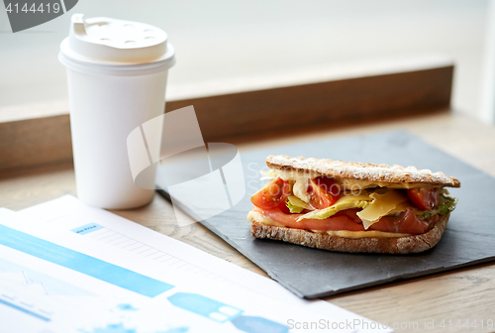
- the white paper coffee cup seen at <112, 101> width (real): 75 mm.
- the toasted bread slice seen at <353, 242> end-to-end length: 141 mm.
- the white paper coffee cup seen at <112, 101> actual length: 150 mm.
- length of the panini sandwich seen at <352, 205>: 154 mm.
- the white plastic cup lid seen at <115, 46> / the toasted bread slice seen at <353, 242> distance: 239 mm.
